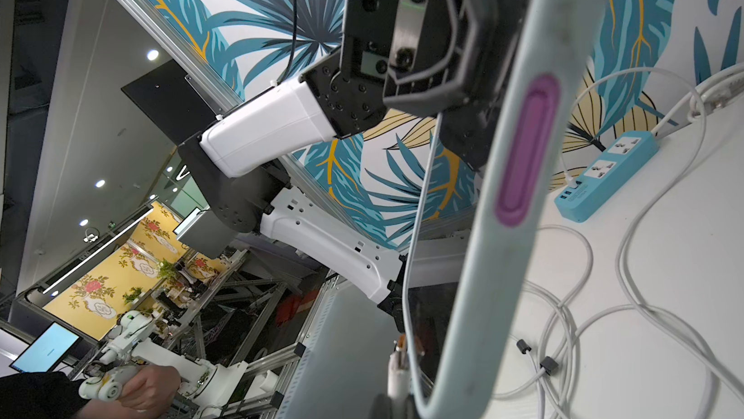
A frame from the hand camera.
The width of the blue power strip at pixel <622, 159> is 54 millimetres.
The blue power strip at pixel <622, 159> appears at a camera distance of 462 millimetres.
